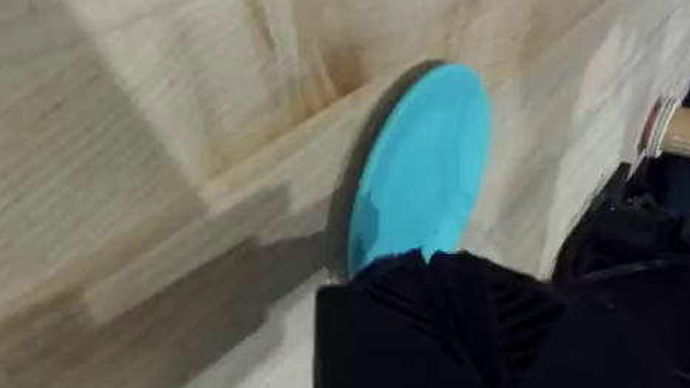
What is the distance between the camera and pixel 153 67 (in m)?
0.125

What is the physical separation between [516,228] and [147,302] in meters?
0.321

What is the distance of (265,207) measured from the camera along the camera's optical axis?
0.172m

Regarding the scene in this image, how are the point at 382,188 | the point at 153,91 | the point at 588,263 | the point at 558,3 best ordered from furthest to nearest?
1. the point at 588,263
2. the point at 558,3
3. the point at 382,188
4. the point at 153,91

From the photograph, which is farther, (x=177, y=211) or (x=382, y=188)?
(x=382, y=188)

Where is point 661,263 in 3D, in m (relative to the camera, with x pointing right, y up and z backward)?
(0.309, -0.069, -0.554)

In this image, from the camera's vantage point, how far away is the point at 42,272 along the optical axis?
116mm

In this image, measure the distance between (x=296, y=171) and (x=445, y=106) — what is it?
0.089m

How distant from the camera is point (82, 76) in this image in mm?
112

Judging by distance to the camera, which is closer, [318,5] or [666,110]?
[318,5]

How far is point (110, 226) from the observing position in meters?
0.127

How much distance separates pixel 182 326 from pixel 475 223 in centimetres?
21.9

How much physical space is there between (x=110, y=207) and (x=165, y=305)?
0.037 meters

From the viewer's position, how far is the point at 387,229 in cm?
23.4

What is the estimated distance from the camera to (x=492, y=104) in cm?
29.8

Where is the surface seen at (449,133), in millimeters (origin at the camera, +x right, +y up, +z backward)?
(47, 27, -252)

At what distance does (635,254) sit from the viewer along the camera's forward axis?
57.3cm

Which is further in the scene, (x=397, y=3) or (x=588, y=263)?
(x=588, y=263)

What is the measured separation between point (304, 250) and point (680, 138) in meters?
0.684

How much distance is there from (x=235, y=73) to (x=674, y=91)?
85.4cm

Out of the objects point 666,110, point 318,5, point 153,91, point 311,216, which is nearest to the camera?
point 153,91

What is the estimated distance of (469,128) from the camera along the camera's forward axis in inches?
10.38

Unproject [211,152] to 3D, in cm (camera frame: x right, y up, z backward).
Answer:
(-3.7, 1.1, -14.7)
